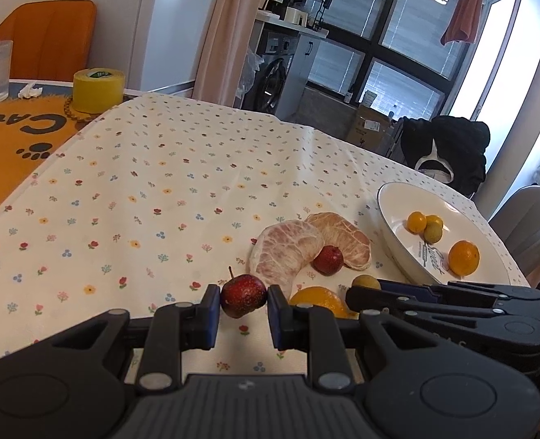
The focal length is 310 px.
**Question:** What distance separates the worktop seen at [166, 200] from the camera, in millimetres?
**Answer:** 264 millimetres

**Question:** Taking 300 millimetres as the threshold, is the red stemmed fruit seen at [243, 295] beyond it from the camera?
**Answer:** No

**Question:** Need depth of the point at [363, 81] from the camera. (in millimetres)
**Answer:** 2520 millimetres

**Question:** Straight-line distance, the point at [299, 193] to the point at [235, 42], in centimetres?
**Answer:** 104.7 centimetres

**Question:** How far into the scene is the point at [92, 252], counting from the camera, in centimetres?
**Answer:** 19.1 centimetres

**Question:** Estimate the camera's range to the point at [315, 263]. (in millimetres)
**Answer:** 254 millimetres

